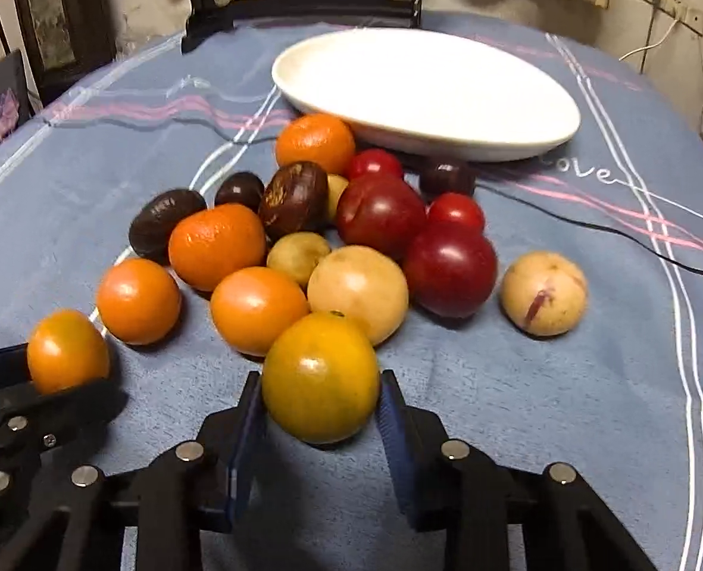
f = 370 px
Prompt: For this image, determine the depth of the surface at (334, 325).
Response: Around 113 millimetres.

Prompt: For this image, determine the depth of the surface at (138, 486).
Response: Around 64 millimetres.

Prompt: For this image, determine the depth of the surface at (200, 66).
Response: Around 363 millimetres.

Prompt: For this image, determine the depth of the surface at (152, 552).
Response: Around 43 millimetres.

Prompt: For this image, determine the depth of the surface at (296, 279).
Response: Around 146 millimetres.

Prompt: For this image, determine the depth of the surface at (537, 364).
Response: Around 138 millimetres.

